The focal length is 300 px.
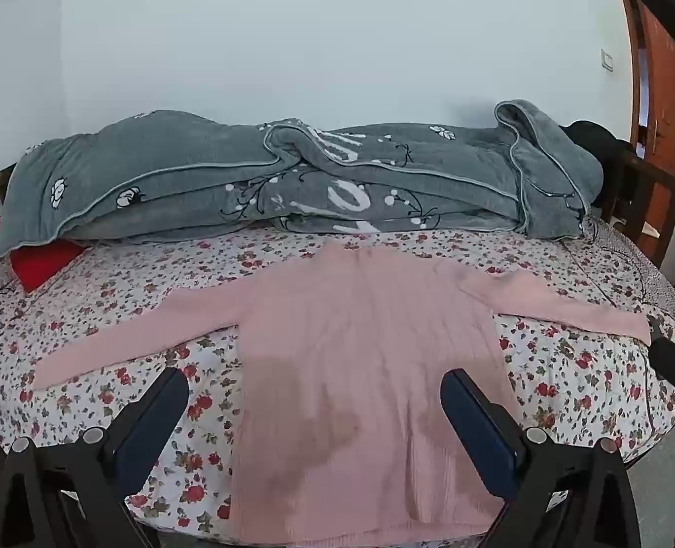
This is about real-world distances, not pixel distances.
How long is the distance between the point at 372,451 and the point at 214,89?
1.02 metres

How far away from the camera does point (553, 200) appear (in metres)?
0.62

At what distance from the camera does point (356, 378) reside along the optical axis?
33.8 centimetres

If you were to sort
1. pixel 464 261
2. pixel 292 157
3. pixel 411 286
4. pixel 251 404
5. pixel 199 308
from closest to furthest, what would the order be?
pixel 251 404
pixel 199 308
pixel 411 286
pixel 464 261
pixel 292 157

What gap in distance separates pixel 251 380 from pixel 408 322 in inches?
8.94

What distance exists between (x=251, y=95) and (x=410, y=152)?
1.737ft

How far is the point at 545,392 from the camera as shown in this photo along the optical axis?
0.993 ft

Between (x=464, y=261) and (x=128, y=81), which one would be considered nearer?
(x=464, y=261)

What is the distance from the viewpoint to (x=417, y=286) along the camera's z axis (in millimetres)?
498

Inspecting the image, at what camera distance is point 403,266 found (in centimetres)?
55.4

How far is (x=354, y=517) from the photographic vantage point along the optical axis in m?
0.22

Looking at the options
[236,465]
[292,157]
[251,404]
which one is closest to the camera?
[236,465]

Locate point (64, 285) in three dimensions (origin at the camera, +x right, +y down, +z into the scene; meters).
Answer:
(-0.666, 0.020, 0.518)

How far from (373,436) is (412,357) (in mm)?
117

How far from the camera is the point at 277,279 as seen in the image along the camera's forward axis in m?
0.52

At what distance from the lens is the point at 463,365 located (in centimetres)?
34.3

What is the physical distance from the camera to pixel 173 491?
23.5 cm

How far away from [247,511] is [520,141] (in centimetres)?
94.6

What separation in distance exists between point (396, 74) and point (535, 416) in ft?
3.15

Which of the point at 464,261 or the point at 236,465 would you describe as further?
the point at 464,261

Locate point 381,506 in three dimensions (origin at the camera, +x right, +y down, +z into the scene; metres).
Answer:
(0.048, 0.224, 0.228)

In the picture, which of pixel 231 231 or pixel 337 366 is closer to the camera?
pixel 337 366

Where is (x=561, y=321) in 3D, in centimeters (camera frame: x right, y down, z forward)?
(37.0, 7.2, 39.3)
